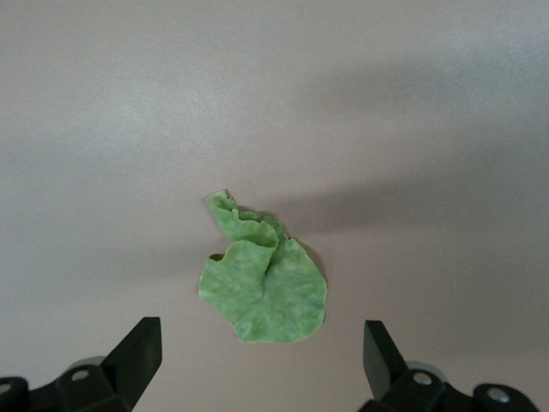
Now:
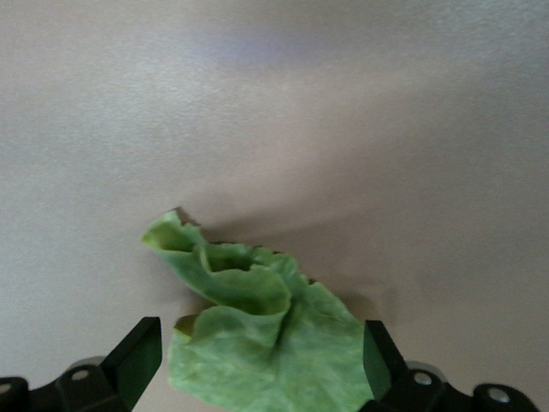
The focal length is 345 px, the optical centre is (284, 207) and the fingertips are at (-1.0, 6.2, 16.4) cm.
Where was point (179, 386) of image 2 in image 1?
[204, 296]
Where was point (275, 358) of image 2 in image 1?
[263, 282]
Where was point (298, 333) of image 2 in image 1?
[278, 267]
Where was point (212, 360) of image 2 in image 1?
[227, 281]
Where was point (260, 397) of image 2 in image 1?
[250, 310]
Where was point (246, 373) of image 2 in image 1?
[245, 290]
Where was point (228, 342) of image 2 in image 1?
[241, 263]
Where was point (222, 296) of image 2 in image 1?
[243, 235]
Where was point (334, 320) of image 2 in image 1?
[299, 260]
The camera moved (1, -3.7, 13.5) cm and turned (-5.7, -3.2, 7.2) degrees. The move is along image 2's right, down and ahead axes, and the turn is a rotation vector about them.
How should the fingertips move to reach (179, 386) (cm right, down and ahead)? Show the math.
Match in image 1: (204, 296)
Lens distortion: small
Without the rotation = (204, 296) rotated by (5.7, 3.2, -7.2) degrees = (235, 267)
Parallax in y = 267 - 386 = -119 px
Pixels from centre = 267 - 207 = 60 px
Depth = (focal length * move down - pixels from centre * move ahead) / parallax = (345 * (-3.7) - 60 * 13.5) / (-119) = (-1276.5 - 810) / (-119) = -2086.5 / (-119) = 17.5 cm
Right of the camera = (x - centre x) * depth / focal length = (179 - 284) * 17.5 / 345 = -5.3 cm
Down from the camera = (y - centre y) * depth / focal length = (386 - 207) * 17.5 / 345 = 9.1 cm
From the fingertips = (right, down, depth) - fingertips = (-5.3, 9.1, 17.5) - (-1.0, 6.2, 16.4) = (-4.3, 2.9, 1.1) cm
If I closed now, would that point be between the fingertips? no
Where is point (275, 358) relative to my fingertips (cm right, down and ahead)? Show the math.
Match in image 1: (263, 282)
Lens distortion: small
Without the rotation = (263, 282) rotated by (5.7, 3.2, -7.2) degrees = (290, 248)
Parallax in y = 248 - 358 = -110 px
Pixels from centre = 248 - 207 = 41 px
Depth = (focal length * move down - pixels from centre * move ahead) / parallax = (345 * (-3.7) - 41 * 13.5) / (-110) = (-1276.5 - 553.5) / (-110) = -1830 / (-110) = 16.6 cm
Right of the camera = (x - centre x) * depth / focal length = (275 - 284) * 16.6 / 345 = -0.4 cm
Down from the camera = (y - centre y) * depth / focal length = (358 - 207) * 16.6 / 345 = 7.3 cm
From the fingertips = (right, down, depth) - fingertips = (-0.4, 7.3, 16.6) - (-1.0, 6.2, 16.4) = (0.6, 1.1, 0.2) cm
If I closed now, would that point be between the fingertips? maybe
